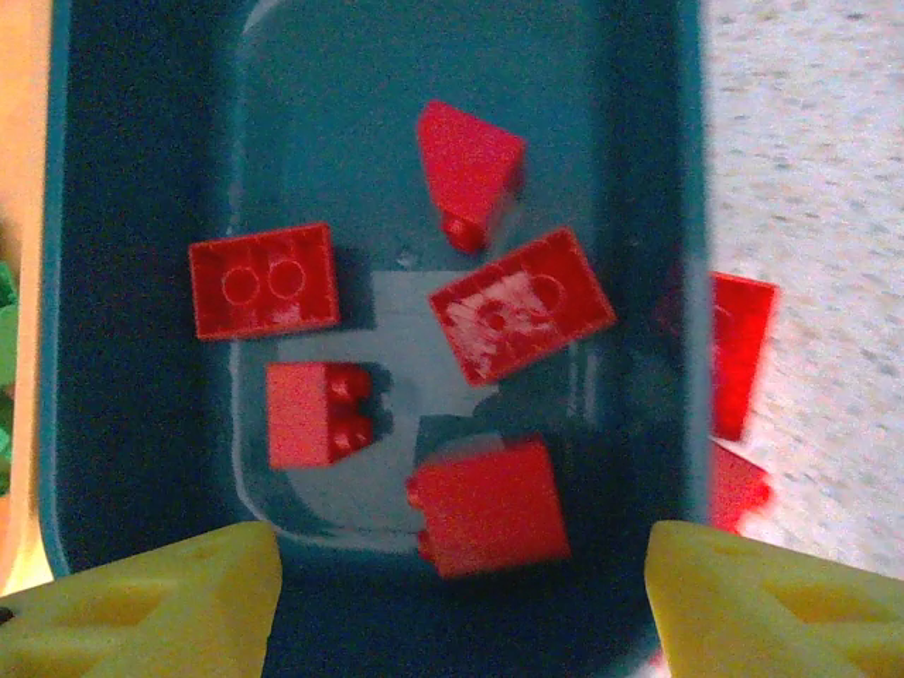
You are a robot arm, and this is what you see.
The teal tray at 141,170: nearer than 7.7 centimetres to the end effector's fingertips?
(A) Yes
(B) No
(B)
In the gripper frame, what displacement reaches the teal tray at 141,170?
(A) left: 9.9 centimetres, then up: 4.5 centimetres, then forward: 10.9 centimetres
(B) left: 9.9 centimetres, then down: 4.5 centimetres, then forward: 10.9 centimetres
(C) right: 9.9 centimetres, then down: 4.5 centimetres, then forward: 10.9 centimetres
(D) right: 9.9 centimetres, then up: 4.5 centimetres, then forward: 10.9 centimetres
(A)
